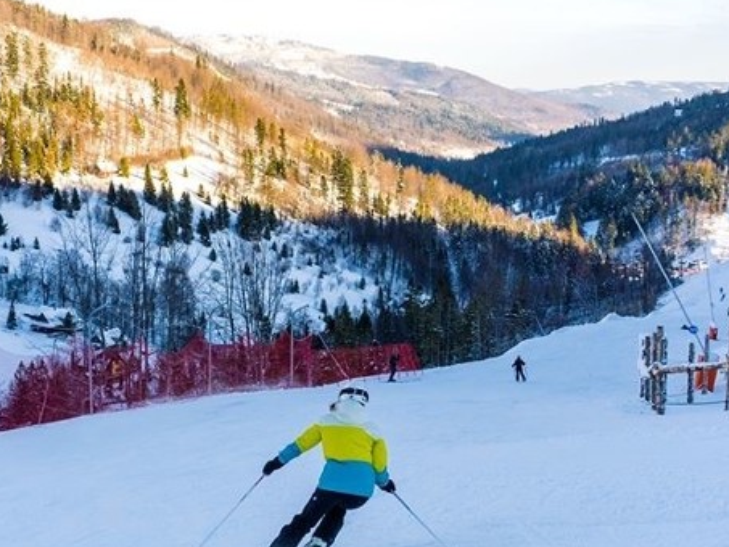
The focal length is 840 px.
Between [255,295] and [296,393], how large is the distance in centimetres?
3598

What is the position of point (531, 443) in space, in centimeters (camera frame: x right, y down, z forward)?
(242, 250, 1265)

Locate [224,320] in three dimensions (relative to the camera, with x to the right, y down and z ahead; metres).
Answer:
(-13.22, 4.44, 78.25)

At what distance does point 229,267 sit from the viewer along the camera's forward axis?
66.0 m

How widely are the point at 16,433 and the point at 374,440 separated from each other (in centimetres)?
1450

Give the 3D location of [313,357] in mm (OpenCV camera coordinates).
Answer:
(-1943, 3151, 31268)

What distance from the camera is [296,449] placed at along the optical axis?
706 cm

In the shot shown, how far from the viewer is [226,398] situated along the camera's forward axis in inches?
952

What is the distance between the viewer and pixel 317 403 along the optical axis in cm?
2246

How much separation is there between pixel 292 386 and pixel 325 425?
22.5 m

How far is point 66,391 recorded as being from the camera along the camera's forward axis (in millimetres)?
22781

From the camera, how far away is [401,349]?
37.0 meters

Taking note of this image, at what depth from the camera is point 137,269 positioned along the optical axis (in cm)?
5479

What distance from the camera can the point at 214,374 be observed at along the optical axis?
2709 cm

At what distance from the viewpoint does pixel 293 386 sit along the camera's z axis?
29.3m

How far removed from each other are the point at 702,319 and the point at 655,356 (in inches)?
1796
